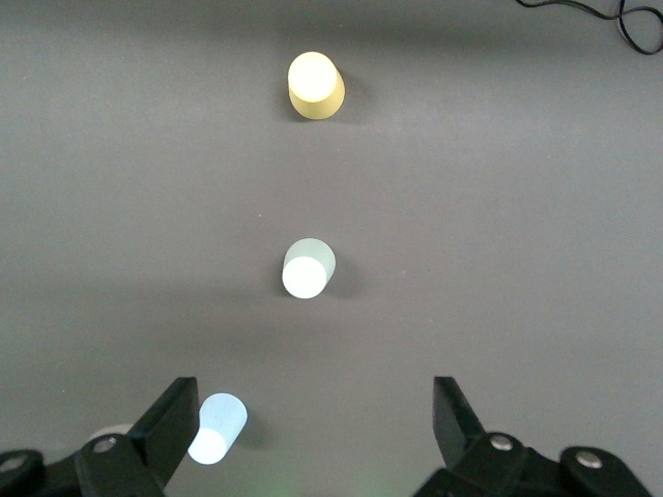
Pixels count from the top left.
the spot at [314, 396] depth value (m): 0.641
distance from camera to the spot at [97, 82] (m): 0.558
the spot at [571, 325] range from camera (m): 0.608
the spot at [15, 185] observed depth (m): 0.588
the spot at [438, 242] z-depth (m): 0.589
